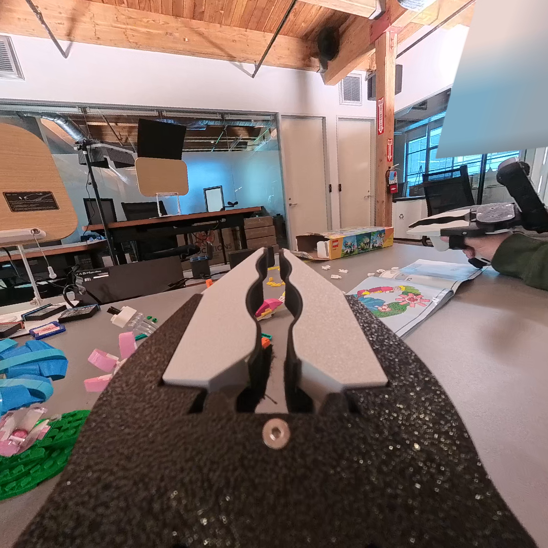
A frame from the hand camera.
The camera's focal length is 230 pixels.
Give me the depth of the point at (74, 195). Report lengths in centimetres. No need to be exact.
314 centimetres
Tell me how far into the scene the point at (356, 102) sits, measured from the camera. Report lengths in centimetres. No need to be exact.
447 centimetres
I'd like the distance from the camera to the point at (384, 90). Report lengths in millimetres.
3171 millimetres
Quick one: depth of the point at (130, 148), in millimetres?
1531 millimetres
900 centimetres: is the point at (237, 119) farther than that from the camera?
no
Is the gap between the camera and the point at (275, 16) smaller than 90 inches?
no
